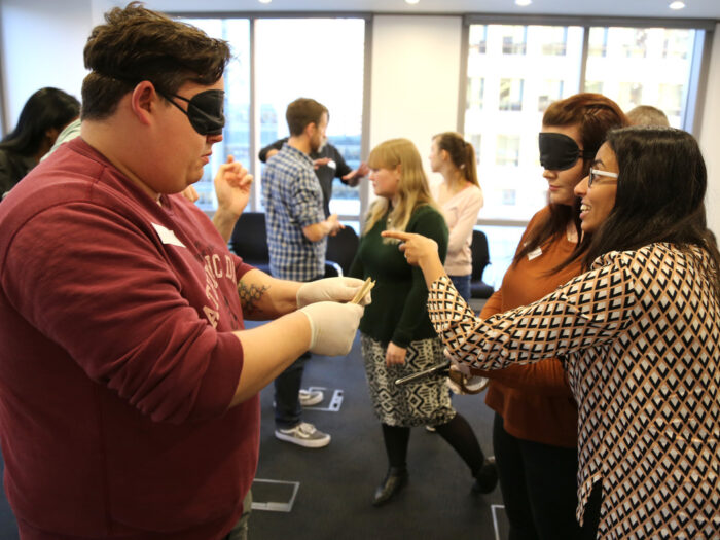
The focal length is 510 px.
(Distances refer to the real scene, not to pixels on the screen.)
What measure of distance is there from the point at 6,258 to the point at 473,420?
305cm

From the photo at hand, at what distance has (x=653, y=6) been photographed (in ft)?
16.0

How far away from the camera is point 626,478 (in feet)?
3.38

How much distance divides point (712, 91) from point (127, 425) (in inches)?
256

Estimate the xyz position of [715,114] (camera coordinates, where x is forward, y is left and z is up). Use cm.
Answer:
(544, -376, 164)

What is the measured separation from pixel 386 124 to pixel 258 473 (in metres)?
3.96

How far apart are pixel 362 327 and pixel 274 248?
2.92 ft

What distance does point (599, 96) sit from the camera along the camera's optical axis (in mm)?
1494

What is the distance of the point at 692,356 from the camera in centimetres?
97

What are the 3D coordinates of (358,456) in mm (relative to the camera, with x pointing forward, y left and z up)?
(2852, 9, -1032)

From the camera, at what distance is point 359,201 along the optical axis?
589 cm

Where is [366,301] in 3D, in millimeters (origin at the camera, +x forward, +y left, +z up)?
(1286, -17, -80)

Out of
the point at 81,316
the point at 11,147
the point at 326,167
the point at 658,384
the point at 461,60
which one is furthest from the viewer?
the point at 461,60

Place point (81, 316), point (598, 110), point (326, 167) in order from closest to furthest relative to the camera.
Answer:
point (81, 316)
point (598, 110)
point (326, 167)

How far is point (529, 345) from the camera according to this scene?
108cm

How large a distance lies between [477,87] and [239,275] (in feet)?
16.1

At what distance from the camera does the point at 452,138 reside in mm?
3207

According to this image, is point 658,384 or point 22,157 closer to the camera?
point 658,384

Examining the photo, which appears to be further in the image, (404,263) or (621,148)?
(404,263)

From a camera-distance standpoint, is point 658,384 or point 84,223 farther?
point 658,384

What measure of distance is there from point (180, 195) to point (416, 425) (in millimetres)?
1600

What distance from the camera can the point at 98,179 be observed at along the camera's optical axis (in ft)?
2.57

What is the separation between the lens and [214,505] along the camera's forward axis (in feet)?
3.12
